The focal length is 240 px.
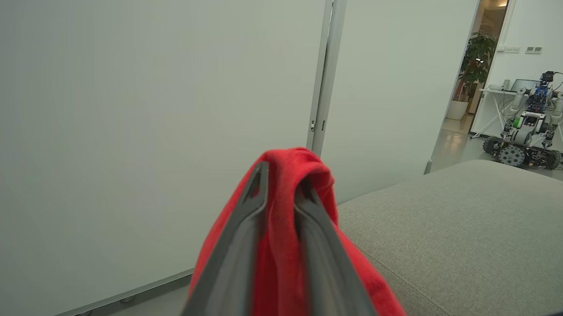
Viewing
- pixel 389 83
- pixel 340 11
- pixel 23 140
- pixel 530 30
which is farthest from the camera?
pixel 530 30

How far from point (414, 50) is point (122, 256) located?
118.9cm

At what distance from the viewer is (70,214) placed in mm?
453

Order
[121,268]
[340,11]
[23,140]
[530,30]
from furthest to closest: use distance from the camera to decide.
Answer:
[530,30], [340,11], [121,268], [23,140]

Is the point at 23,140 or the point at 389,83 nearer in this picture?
the point at 23,140

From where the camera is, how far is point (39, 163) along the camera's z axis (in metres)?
0.396

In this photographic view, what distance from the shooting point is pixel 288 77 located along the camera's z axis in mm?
658

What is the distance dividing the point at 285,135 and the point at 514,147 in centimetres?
300.2

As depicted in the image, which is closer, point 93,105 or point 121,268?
point 93,105

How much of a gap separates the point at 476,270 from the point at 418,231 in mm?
111

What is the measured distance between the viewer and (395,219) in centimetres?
52.5

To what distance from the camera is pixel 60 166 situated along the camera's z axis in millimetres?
417

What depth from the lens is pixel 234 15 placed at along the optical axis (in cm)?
51.1

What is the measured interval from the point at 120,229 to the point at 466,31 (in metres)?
1.555

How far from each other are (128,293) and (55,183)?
0.351 meters

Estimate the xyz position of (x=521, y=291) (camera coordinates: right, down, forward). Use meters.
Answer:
(0.375, 0.209, 0.357)

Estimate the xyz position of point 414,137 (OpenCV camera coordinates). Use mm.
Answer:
(656, -105, 1174)

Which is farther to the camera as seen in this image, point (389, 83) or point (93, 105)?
point (389, 83)

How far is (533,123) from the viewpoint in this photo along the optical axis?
2407 millimetres

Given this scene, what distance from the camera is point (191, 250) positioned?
661mm

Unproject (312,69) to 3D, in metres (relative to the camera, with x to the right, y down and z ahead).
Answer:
(0.094, -0.265, 0.701)

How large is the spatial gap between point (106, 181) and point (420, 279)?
622 mm

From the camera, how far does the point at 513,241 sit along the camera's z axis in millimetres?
470
